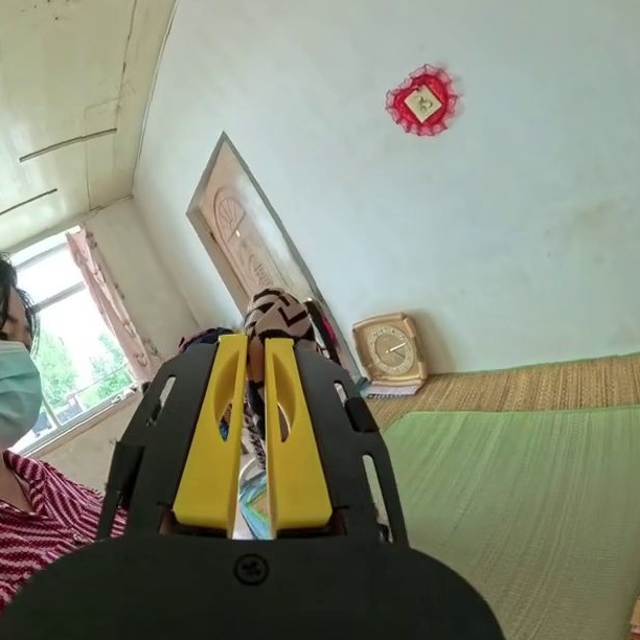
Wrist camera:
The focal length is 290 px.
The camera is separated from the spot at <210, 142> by 1.742 m.
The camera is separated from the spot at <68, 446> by 2.160 m.
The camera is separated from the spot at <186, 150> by 1.935 m.
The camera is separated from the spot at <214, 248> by 2.439 m.
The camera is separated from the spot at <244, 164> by 1.685 m.
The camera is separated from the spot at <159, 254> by 3.081 m.
